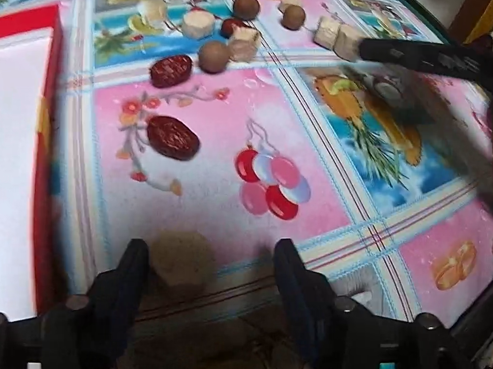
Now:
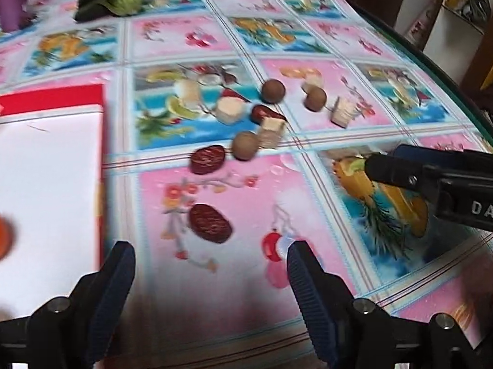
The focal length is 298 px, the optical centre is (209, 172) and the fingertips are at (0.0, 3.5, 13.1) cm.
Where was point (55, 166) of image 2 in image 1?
[3, 93]
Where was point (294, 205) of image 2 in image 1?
[272, 121]
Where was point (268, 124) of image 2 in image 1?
[240, 34]
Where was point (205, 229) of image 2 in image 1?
[166, 143]
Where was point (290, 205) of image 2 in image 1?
[267, 120]
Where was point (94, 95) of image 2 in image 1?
[48, 17]
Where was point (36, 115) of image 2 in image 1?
out of view
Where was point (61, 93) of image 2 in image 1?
[13, 19]
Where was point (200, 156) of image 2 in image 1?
[162, 66]
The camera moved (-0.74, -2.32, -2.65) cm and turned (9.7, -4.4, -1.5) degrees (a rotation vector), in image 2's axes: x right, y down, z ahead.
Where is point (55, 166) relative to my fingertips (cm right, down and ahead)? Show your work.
Match in image 1: (3, 93)
Lens distortion: too large to triangulate
Depth: about 20.2 cm
Right of the camera: about -11.5 cm
Down from the camera: about -0.5 cm
Offset = (right, down, depth) - fingertips = (-11.5, -0.5, 20.2) - (0.0, 3.5, 13.1) = (-11.5, -4.0, 7.1) cm
Between the fingers? no
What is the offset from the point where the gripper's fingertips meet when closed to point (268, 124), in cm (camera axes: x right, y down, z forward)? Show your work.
Match in image 1: (240, 34)
Lens distortion: too large to triangulate
Depth: about 22.0 cm
Right of the camera: about 4.5 cm
Down from the camera: about -3.6 cm
Offset = (right, down, depth) - fingertips = (4.5, -3.6, 22.0) - (0.0, 3.5, 13.1) = (4.5, -7.1, 8.9) cm
Between the fingers? no
